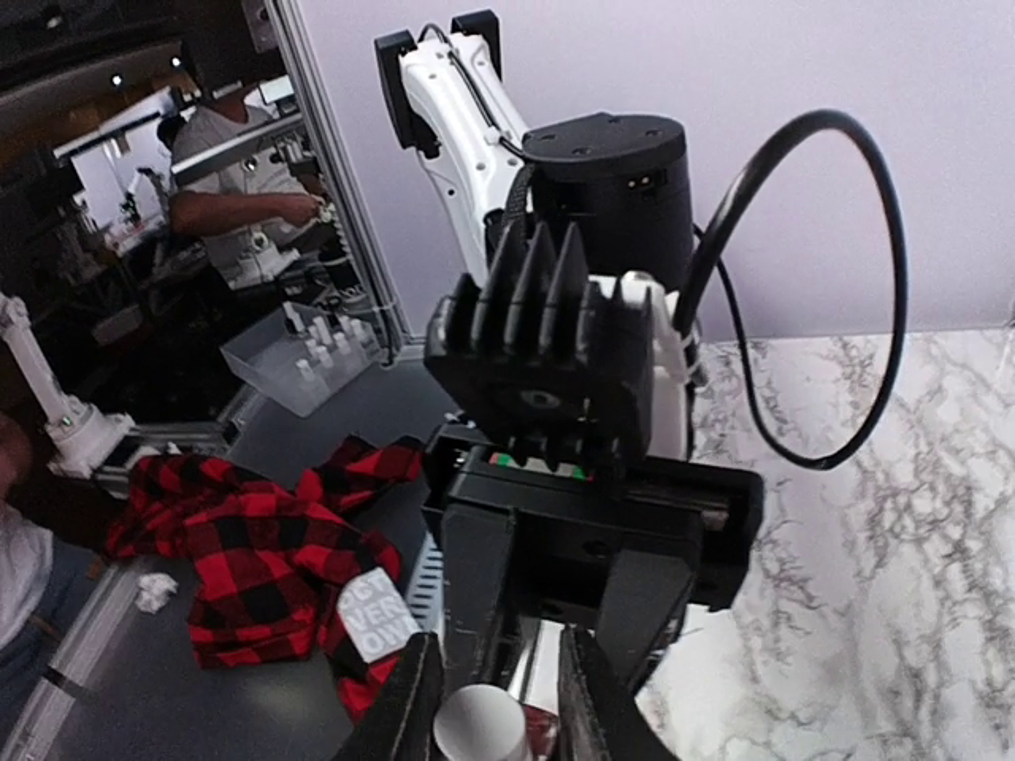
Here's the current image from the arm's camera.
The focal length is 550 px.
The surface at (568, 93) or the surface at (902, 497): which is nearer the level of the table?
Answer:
It's the surface at (902, 497).
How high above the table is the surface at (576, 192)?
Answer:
It's 368 mm up.
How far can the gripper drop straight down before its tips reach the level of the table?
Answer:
The tips are 327 mm up.
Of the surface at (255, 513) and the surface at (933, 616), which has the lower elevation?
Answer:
It's the surface at (933, 616).
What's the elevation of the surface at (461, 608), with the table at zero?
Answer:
Its height is 303 mm.
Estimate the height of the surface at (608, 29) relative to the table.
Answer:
It's 400 mm up.
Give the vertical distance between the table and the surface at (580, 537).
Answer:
Its height is 302 mm.
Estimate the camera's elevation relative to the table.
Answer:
The camera is at 421 mm.
